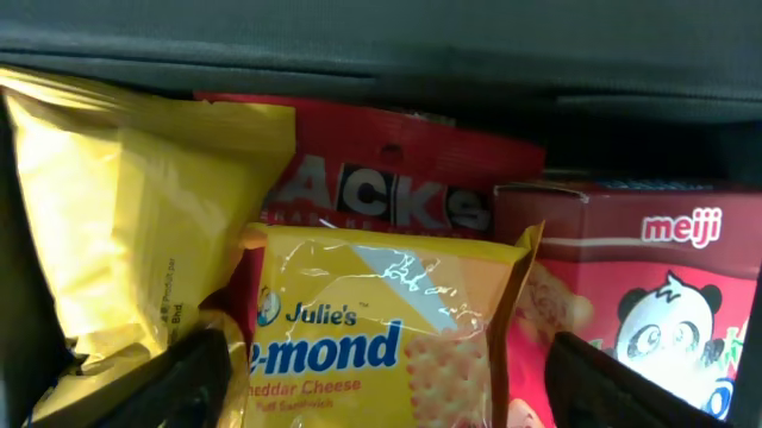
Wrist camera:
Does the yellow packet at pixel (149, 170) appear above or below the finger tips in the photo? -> In the photo, the yellow packet at pixel (149, 170) is above the finger tips.
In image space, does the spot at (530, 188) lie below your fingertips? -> No.
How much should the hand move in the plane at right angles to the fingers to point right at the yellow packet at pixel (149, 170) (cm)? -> You'd go 4.8 cm left and 4.5 cm up.
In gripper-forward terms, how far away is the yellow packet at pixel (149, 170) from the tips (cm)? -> 0.5 cm from the fingertips.
